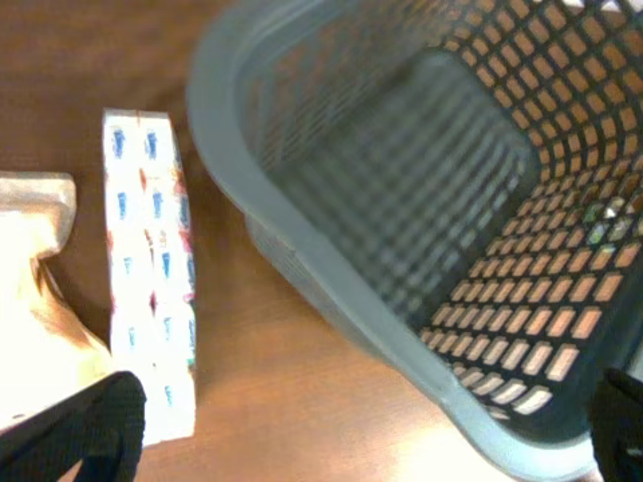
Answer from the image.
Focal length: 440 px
What's the sideways correction so the jaws line up with the tan pouch located at (8, 295)?
30.2 centimetres to the left.

tcp to the tan pouch located at (8, 295) along the approach axis, how far
Roughly 22.1 centimetres.

